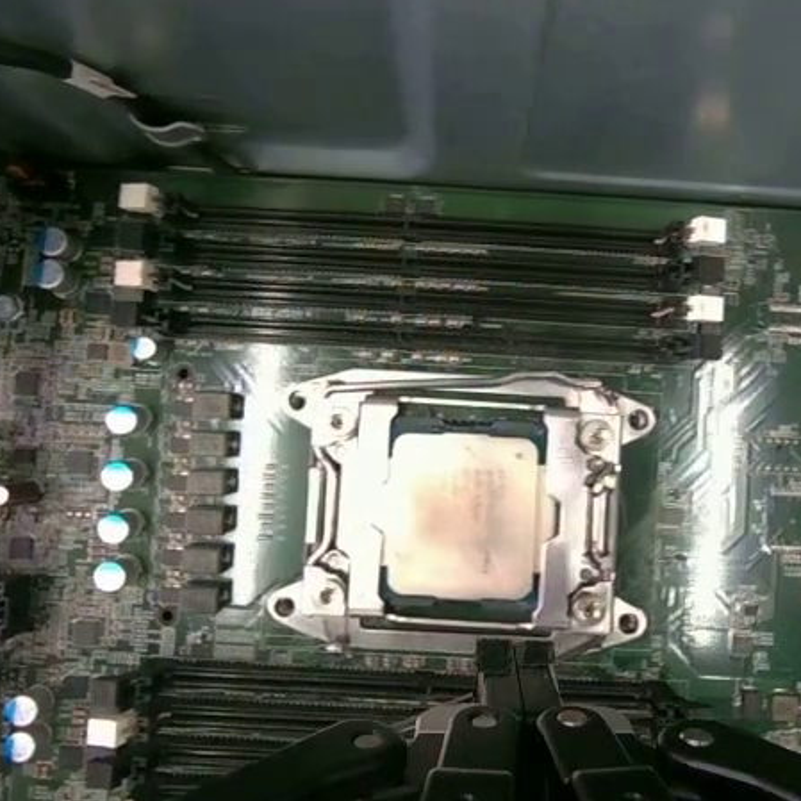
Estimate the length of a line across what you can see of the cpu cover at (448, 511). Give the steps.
Actual size ≈ 7.5 cm
Edges: (442, 651), (454, 374)
Size in pixels = √((454 − 442)² + (651 − 374)²) = 277 px
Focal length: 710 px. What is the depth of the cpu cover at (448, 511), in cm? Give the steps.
Distance = focal length × actual size ÷ size in pixels = 710 × 7.5 ÷ 277 = 19.2 cm
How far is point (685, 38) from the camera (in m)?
0.12
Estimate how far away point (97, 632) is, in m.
0.19
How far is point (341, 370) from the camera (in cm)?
19.5
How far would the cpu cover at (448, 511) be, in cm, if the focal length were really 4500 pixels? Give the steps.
Distance = focal length × actual size ÷ size in pixels = 4500 × 7.5 ÷ 277 = 121.8 cm
